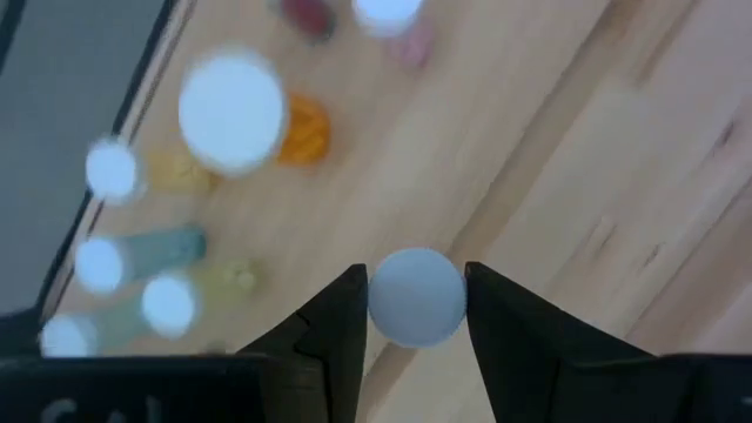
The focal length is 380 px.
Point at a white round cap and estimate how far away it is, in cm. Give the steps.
Position in the image: (414, 295)
Opposite edges: (417, 248), (417, 347)
Span in pixels = 347 - 248 = 99 px
Physical span ~ 2.6 cm
Depth = focal length * physical span / span in pixels = 380 * 2.6 / 99 = 10.0 cm
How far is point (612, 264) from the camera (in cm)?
22.8
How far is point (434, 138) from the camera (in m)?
0.198
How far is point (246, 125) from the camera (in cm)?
14.5
